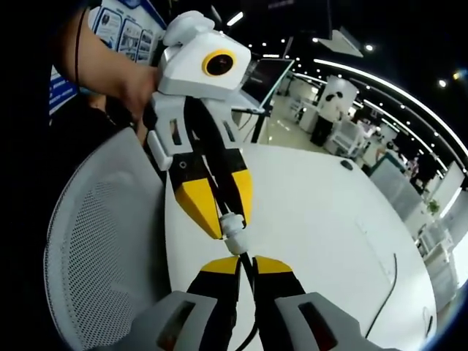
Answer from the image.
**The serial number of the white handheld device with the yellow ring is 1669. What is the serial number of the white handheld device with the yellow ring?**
1669

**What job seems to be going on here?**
Handling a cable with two grippers

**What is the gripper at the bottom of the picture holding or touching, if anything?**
Its yellow-tipped fingers are around a black cable just below a white fitting.

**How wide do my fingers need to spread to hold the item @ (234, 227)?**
1.6 cm or so.

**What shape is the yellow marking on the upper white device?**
It is a round ring with a dark center.

